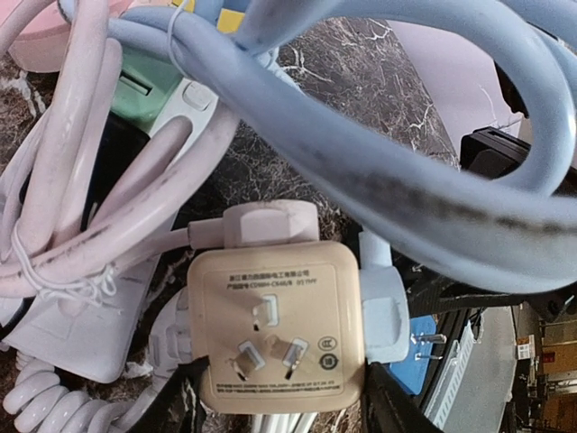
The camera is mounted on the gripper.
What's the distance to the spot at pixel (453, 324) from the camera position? 36.7 centimetres
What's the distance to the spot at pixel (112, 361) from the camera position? 10.0 centimetres
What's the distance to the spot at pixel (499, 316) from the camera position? 55.4 centimetres
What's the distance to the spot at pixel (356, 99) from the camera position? 32.6 centimetres
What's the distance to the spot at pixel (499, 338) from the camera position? 53.6 centimetres
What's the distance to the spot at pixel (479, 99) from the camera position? 53.5 centimetres
